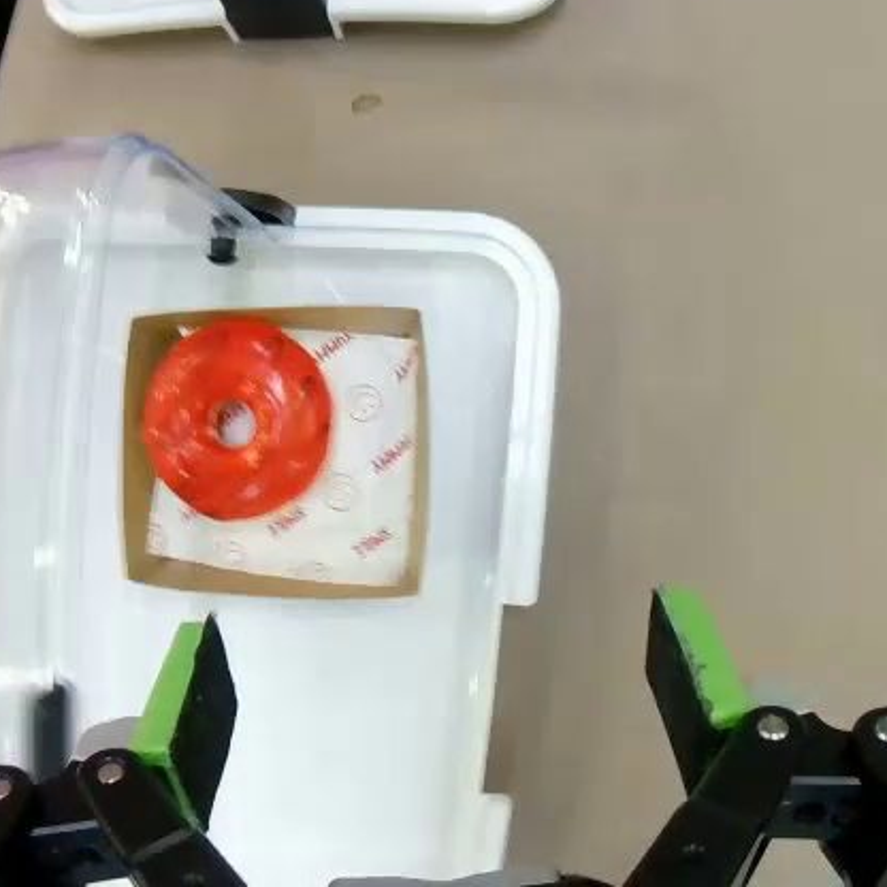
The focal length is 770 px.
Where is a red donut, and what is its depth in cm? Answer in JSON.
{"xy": [235, 363], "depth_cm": 34.3}
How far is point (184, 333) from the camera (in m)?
0.357
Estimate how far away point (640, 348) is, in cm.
37.0
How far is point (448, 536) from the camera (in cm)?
36.0
